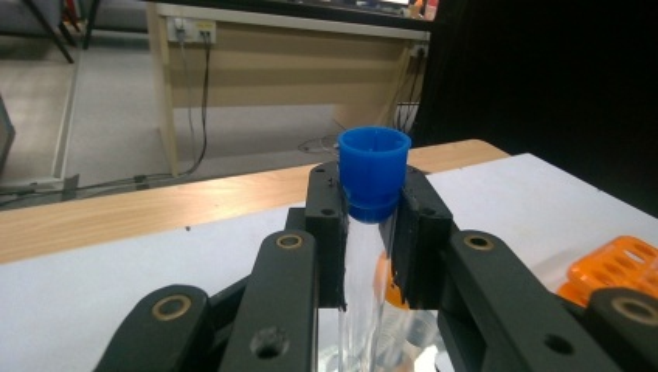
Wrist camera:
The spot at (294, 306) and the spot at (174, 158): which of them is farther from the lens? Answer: the spot at (174, 158)
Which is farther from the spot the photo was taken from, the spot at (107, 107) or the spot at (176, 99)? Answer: the spot at (107, 107)
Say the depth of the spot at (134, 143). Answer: 1.78 m
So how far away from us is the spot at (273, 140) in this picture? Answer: 2.04 m
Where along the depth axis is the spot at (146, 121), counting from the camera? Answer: 2.02 m
